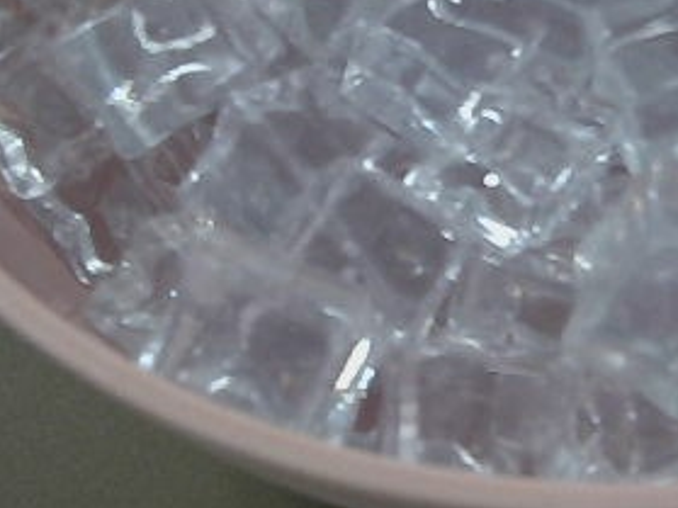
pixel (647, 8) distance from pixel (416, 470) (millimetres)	97
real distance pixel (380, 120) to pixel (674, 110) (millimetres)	45
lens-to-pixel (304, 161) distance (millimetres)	168
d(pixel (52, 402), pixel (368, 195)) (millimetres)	89
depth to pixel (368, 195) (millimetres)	161
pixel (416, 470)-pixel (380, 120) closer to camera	pixel (416, 470)
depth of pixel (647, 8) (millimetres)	174
